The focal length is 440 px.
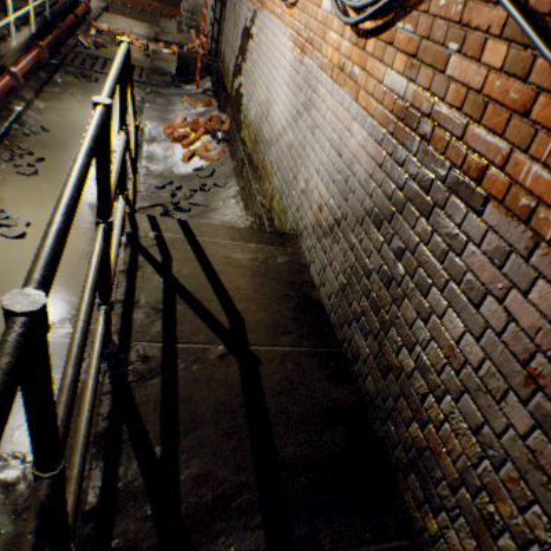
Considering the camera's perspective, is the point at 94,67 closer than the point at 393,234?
No

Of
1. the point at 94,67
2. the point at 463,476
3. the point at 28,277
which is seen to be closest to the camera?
the point at 28,277

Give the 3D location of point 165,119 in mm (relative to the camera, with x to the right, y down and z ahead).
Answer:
(-1915, -2748, 8574)

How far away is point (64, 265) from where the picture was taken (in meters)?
4.63

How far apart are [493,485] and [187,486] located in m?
1.25

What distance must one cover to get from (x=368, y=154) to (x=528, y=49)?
125 cm

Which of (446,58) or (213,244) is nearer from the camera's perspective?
(446,58)

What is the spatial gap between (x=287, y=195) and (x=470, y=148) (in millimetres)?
2757

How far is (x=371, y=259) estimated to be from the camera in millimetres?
2557

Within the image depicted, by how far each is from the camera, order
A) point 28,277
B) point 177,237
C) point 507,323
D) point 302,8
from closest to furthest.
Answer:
point 28,277 < point 507,323 < point 177,237 < point 302,8

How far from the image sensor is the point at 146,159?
691 centimetres

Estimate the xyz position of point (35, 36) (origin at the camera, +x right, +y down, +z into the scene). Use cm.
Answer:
(-422, -421, 895)

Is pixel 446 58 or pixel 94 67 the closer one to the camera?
pixel 446 58

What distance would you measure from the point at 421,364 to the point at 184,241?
220 cm

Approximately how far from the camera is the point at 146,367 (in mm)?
2409

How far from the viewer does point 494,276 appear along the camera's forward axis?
156 cm

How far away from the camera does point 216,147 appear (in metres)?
7.28

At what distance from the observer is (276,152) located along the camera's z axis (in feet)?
16.4

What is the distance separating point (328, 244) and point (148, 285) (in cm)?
127

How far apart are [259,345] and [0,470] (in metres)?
1.75

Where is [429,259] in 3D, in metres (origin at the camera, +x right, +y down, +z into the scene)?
(0.71, -0.07, 1.98)

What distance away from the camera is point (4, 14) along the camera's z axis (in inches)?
325

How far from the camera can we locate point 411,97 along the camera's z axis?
2.25m
